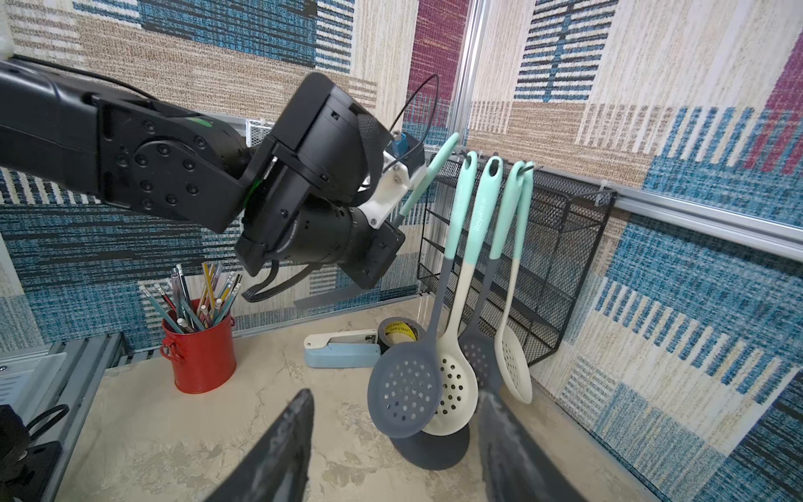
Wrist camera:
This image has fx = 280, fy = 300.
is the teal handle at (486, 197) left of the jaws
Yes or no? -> no
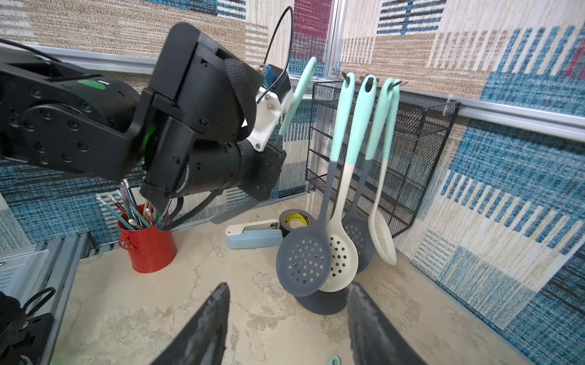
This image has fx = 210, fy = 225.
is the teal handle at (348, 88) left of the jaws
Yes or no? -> no
